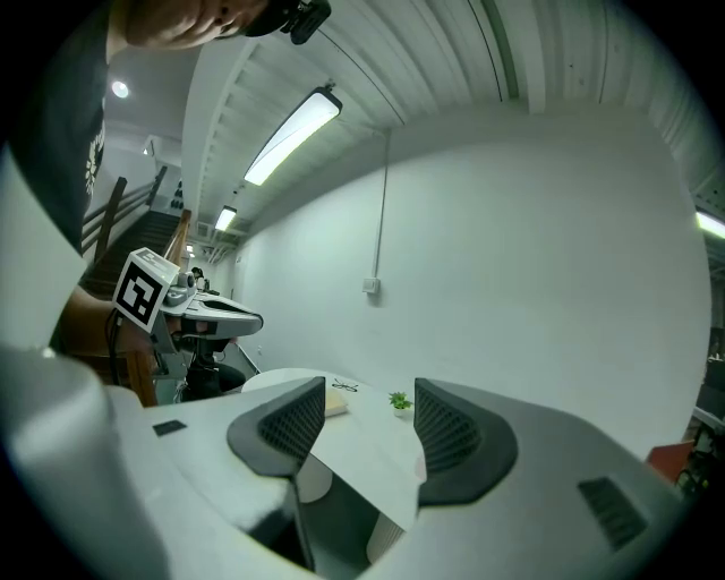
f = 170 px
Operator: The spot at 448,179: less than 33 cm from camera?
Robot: nope
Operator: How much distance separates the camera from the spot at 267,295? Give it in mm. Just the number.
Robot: 1992
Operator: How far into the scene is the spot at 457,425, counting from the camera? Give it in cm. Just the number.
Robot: 6.6
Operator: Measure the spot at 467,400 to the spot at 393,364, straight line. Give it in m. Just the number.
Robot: 0.866
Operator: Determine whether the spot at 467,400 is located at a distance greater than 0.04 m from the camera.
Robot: yep
